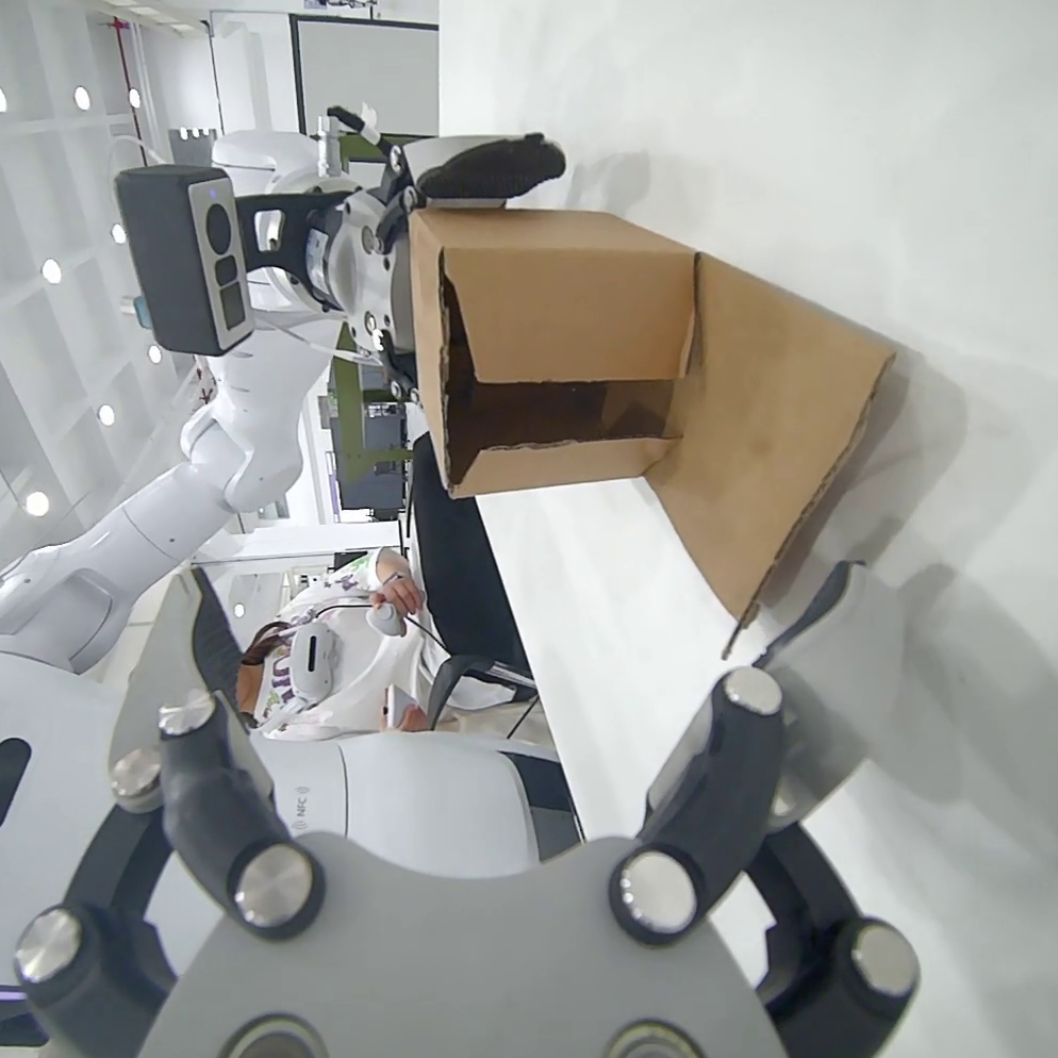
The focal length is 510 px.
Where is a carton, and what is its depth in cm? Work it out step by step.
Position in the image: (581, 346)
Edges: (562, 483), (673, 241)
Apparent size = √((673 − 562)² + (483 − 241)²) = 266 px
Real size ≈ 8.0 cm
Depth = focal length × real size / apparent size = 510 × 8.0 / 266 = 15.3 cm
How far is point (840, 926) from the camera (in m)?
0.067
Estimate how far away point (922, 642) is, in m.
0.094
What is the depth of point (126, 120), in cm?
540.0
